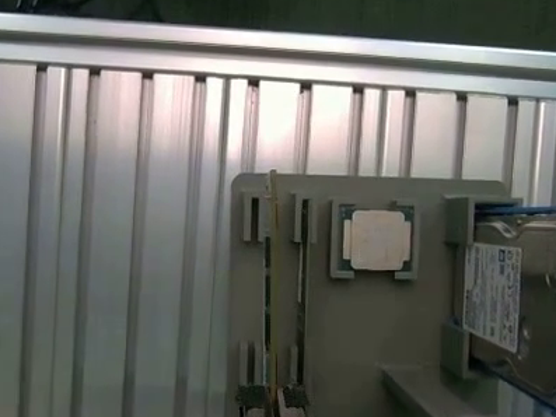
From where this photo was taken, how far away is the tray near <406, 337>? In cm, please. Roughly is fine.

It's 42 cm away.

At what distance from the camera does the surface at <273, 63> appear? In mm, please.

It's about 424 mm away.

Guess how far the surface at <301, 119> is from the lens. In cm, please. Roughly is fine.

Its depth is about 43 cm.

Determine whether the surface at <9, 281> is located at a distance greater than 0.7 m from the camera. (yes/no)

No.

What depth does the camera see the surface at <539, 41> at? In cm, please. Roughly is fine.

That's 134 cm.

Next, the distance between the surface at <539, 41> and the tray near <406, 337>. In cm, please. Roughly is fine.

About 116 cm apart.

